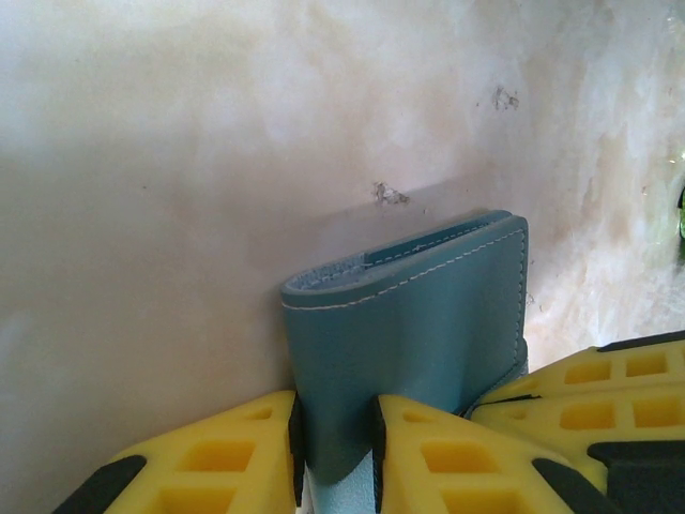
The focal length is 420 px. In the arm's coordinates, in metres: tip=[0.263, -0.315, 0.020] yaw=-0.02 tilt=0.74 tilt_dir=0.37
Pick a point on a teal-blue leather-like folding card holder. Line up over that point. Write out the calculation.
Teal-blue leather-like folding card holder: at (414, 318)
Spot straight below the gripper: (339, 414)
Error right in the image ≈ 0.014 m
Error up in the image ≈ 0.022 m
Image right, in the arm's axes = (cos(yaw), sin(yaw)) = (cos(-0.02), sin(-0.02)) = (1.000, -0.020)
Image up, in the arm's axes = (-sin(yaw), cos(yaw)) = (0.020, 1.000)
Move = error right × image right + error up × image up = 0.014 × (1.000, -0.020) + 0.022 × (0.020, 1.000) = (0.014, 0.022) m
New position = tip + move = (0.263, -0.315) + (0.014, 0.022) = (0.277, -0.293) m
Distance to move = √(0.014² + 0.022²) = 0.026 m
Lined up to begin with (within 0.02 m)? 0.026 ≥ 0.02, so no
